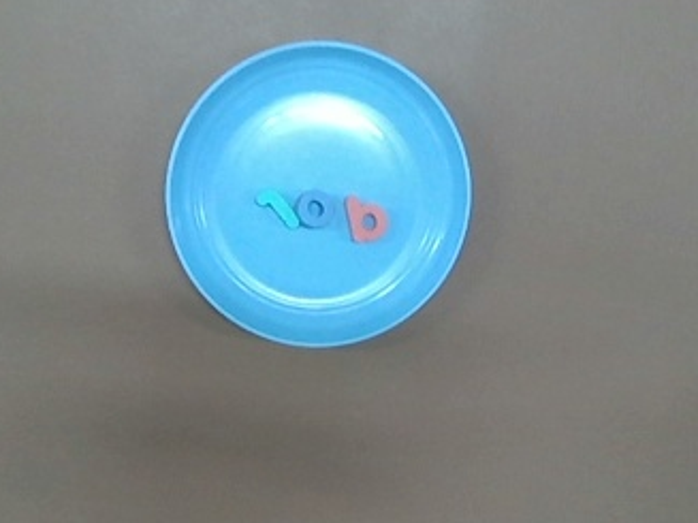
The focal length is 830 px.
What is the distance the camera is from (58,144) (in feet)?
1.77

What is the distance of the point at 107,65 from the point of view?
1.756 feet

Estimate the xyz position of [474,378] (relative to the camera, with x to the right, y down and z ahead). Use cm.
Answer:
(8.9, 8.4, 59.2)

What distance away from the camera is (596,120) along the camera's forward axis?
1.879 ft

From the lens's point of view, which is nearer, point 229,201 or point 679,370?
point 229,201

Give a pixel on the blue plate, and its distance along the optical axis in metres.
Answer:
(231,129), 0.543 metres

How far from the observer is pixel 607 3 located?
1.841 ft

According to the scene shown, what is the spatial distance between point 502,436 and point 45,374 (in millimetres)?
328

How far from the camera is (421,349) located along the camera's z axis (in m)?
0.58

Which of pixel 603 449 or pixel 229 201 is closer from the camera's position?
pixel 229 201

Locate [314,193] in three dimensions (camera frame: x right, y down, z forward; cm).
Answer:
(-2.4, -4.5, 55.5)

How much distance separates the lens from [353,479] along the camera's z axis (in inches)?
23.45

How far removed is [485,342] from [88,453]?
11.52 inches

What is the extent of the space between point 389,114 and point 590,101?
137 millimetres

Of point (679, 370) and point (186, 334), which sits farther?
point (679, 370)

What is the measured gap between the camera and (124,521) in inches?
22.99

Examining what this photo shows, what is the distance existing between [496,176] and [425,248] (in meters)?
0.07

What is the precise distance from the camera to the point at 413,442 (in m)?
0.59
